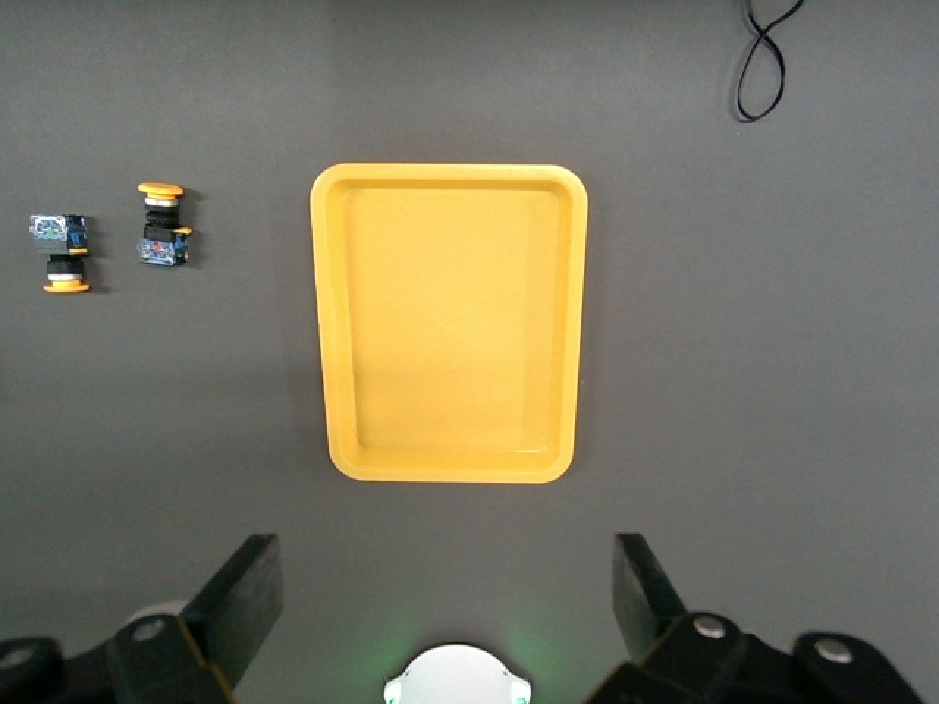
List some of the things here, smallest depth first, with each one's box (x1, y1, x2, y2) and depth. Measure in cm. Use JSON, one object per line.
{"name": "black cable", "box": [737, 0, 804, 123], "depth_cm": 51.8}
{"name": "yellow plastic tray", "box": [311, 164, 587, 483], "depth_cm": 59.5}

